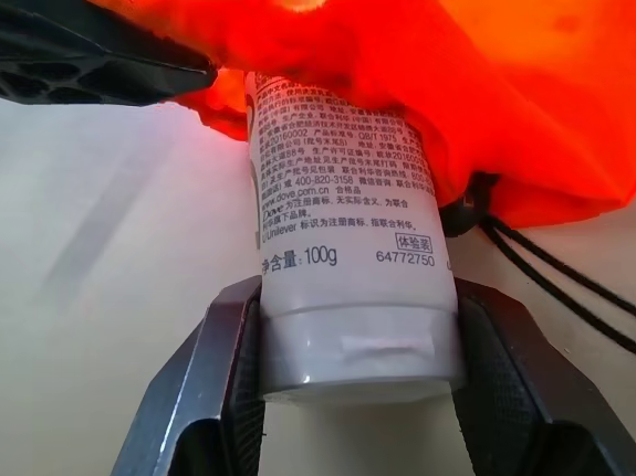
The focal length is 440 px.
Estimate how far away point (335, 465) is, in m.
0.088
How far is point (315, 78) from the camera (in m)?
0.086
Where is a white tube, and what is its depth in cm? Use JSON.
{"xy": [358, 295], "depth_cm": 7.2}
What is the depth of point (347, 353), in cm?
6.8
